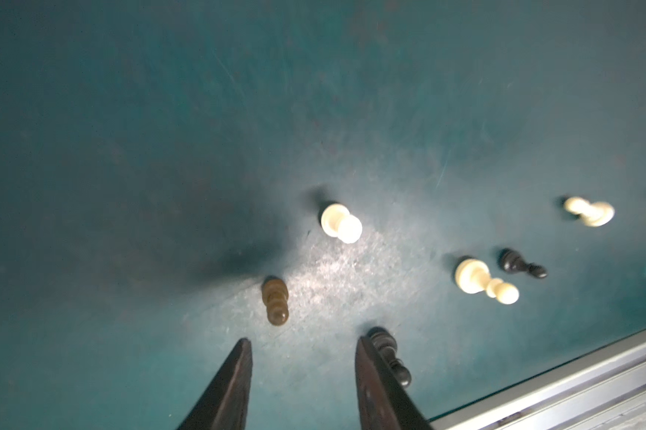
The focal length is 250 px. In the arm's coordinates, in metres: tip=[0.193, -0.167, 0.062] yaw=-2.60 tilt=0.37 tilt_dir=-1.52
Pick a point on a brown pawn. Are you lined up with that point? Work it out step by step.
Brown pawn: at (274, 289)
Where the gripper would land: (291, 315)
Gap right in the picture ≈ -0.008 m
Gap up in the picture ≈ 0.007 m
Picture right, in the arm's axes = (cos(yaw), sin(yaw)) = (cos(-2.60), sin(-2.60)) = (-0.857, -0.516)
Picture up, in the arm's axes = (-sin(yaw), cos(yaw)) = (0.516, -0.857)
Move = gap right · picture right + gap up · picture up = -0.008 · (-0.857, -0.516) + 0.007 · (0.516, -0.857) = (0.010, -0.002) m
Target = tip + move = (0.193, -0.167) + (0.010, -0.002) = (0.203, -0.169) m
Length of the move = √(0.010² + (-0.002)²) = 0.010 m
Lined up (within 0.02 m)? 0.010 < 0.02, so yes
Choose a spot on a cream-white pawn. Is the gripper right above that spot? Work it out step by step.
Cream-white pawn: at (596, 214)
Where the gripper would land: (291, 315)
Gap right in the picture ≈ 0.214 m
Gap up in the picture ≈ 0.039 m
Picture right, in the arm's axes = (cos(yaw), sin(yaw)) = (cos(-2.60), sin(-2.60)) = (-0.857, -0.516)
Picture up, in the arm's axes = (-sin(yaw), cos(yaw)) = (0.516, -0.857)
Move = gap right · picture right + gap up · picture up = 0.214 · (-0.857, -0.516) + 0.039 · (0.516, -0.857) = (-0.163, -0.144) m
Target = tip + move = (0.193, -0.167) + (-0.163, -0.144) = (0.030, -0.311) m
Length of the move = √((-0.163)² + (-0.144)²) = 0.217 m
Lined up (within 0.02 m)? 0.217 ≥ 0.02, so no
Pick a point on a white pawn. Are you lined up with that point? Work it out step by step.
White pawn: at (472, 274)
Where the gripper would land: (291, 315)
Gap right in the picture ≈ 0.119 m
Gap up in the picture ≈ 0.006 m
Picture right, in the arm's axes = (cos(yaw), sin(yaw)) = (cos(-2.60), sin(-2.60)) = (-0.857, -0.516)
Picture up, in the arm's axes = (-sin(yaw), cos(yaw)) = (0.516, -0.857)
Move = gap right · picture right + gap up · picture up = 0.119 · (-0.857, -0.516) + 0.006 · (0.516, -0.857) = (-0.099, -0.067) m
Target = tip + move = (0.193, -0.167) + (-0.099, -0.067) = (0.094, -0.234) m
Length of the move = √((-0.099)² + (-0.067)²) = 0.120 m
Lined up (within 0.02 m)? 0.120 ≥ 0.02, so no
